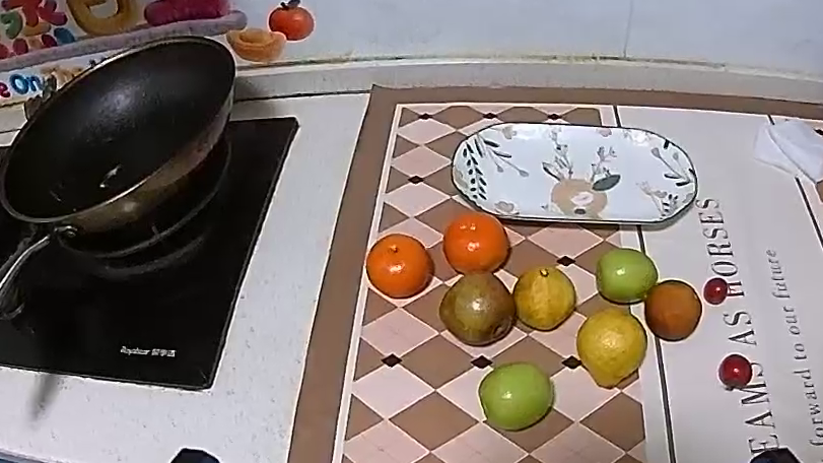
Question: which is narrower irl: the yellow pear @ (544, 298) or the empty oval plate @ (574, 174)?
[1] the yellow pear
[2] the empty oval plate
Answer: 1

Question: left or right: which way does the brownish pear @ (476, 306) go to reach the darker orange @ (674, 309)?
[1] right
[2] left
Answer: 1

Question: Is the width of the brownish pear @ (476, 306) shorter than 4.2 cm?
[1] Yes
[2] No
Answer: 2

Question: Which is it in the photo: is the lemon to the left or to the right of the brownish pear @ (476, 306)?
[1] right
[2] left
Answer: 1

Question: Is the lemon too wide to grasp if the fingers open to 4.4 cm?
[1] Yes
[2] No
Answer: 1

